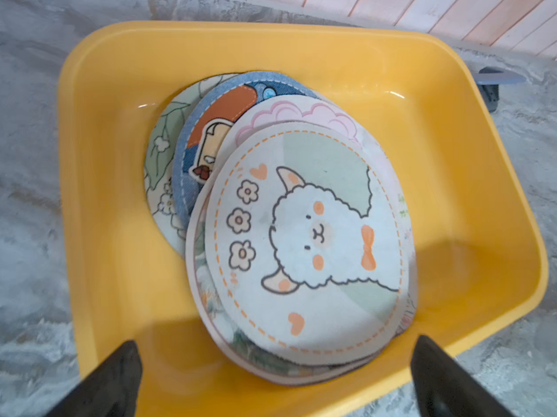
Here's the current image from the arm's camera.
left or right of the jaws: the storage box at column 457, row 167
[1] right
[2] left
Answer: [1]
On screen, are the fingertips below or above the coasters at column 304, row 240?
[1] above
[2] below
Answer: [2]
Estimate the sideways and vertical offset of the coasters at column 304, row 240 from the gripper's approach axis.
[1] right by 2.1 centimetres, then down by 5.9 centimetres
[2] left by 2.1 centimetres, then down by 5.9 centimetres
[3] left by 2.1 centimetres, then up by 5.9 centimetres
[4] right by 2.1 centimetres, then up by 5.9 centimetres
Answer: [1]
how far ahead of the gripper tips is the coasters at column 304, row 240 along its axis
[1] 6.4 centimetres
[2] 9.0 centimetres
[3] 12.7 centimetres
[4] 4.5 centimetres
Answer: [3]
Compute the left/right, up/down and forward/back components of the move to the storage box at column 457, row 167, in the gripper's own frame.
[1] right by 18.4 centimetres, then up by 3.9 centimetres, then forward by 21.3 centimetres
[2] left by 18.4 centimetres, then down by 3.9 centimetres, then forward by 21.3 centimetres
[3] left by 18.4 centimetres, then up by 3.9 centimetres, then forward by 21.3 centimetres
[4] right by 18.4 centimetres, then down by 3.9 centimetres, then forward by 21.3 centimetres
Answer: [4]
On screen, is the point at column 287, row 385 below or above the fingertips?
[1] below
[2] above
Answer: [1]
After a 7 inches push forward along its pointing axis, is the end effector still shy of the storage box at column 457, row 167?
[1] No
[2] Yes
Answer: [2]
